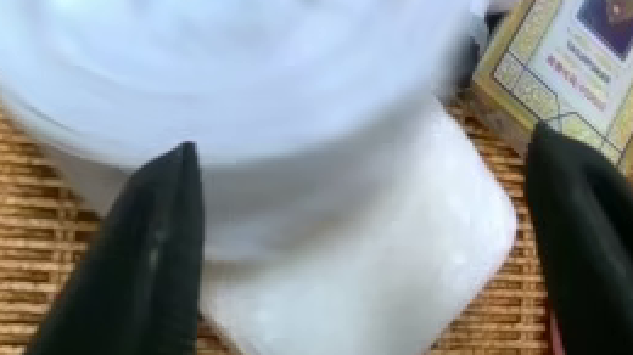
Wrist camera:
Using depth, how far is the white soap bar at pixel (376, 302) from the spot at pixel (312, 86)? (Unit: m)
~0.072 m
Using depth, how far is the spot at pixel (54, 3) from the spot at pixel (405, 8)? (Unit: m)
~0.070 m
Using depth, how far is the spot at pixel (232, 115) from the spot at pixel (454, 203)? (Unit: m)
~0.083 m
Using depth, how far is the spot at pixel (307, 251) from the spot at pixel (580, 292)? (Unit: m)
~0.104 m
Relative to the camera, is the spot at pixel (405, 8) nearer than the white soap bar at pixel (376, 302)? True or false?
true
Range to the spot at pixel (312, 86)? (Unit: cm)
~15.4 cm
